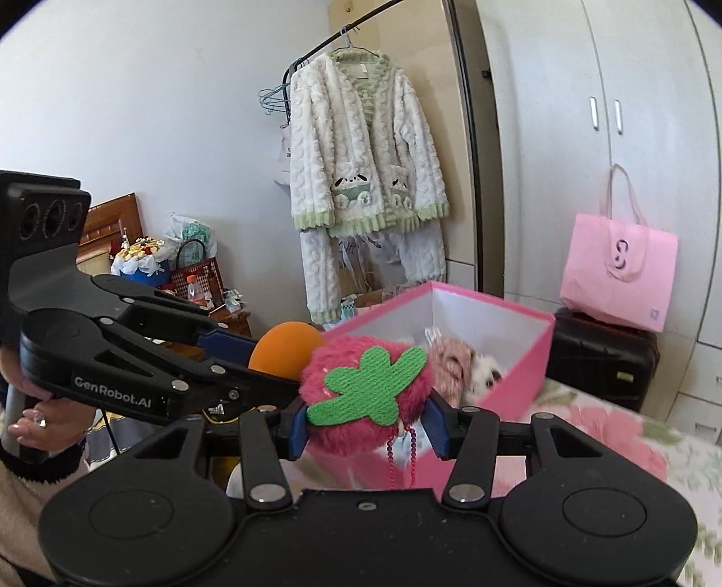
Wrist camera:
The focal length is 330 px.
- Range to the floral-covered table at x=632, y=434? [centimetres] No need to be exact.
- I'd say 30 centimetres.
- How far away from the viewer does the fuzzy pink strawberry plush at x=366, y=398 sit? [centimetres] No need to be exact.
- About 12 centimetres from the camera.
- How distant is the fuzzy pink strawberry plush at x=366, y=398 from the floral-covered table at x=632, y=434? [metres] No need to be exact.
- ~0.39 metres
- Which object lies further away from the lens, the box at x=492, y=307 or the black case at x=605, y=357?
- The black case sits farther back.
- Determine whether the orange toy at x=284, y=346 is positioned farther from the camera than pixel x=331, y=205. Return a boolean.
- false
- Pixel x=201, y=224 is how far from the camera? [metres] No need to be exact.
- Maybe 1.24 metres.
